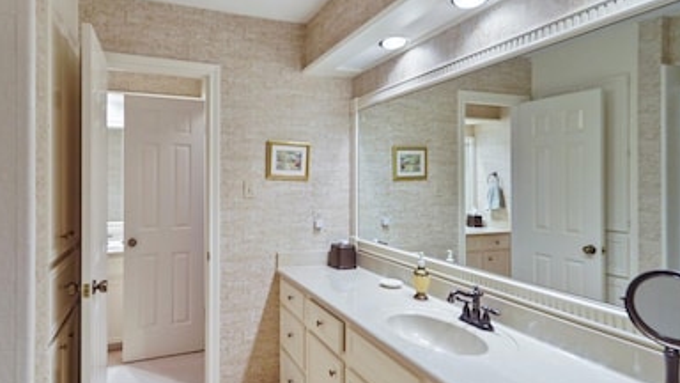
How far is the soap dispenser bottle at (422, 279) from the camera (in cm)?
190.6
